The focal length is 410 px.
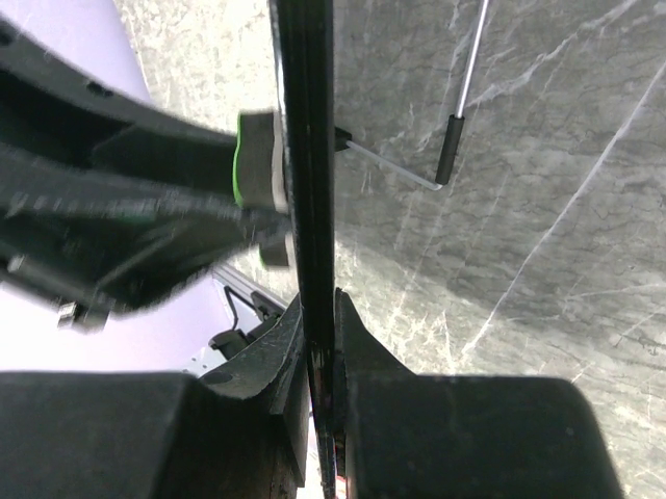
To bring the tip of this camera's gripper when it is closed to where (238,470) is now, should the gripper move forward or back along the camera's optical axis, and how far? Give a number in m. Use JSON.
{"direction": "back", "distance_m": 0.101}

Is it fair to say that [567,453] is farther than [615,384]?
No

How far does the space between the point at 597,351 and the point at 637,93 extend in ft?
0.574

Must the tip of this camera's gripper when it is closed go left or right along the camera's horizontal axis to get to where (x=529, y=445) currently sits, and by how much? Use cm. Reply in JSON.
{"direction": "right", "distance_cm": 1.9}

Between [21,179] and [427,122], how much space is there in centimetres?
24.8

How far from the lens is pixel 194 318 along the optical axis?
923mm

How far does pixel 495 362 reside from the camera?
14.46 inches

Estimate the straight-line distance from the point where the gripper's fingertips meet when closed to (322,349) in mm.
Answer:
48

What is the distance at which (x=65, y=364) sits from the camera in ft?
2.478

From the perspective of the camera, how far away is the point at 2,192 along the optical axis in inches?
4.64

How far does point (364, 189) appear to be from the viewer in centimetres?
38.8

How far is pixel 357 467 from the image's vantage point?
30 millimetres

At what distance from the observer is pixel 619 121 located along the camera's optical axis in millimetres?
209

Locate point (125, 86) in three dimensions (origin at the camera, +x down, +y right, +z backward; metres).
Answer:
(-0.271, -0.363, -0.682)

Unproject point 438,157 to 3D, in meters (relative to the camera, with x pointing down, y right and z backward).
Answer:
(-0.067, 0.073, -0.306)

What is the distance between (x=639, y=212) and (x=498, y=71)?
0.370 ft

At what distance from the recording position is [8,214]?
12.8cm

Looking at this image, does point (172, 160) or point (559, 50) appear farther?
point (559, 50)

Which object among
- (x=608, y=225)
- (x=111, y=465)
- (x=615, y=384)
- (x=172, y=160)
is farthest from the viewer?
(x=615, y=384)

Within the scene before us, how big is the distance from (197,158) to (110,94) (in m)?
0.039

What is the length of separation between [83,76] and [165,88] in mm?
533

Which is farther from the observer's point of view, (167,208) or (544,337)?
(544,337)

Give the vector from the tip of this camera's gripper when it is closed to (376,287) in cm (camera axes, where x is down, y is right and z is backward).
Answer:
(2.5, 4.4, -30.4)

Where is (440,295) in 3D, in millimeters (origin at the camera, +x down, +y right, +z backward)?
(44, 92, -379)

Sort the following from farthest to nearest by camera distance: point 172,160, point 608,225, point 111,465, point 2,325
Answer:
point 2,325 > point 608,225 > point 172,160 > point 111,465

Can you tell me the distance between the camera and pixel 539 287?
29.5 centimetres

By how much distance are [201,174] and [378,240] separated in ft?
0.854
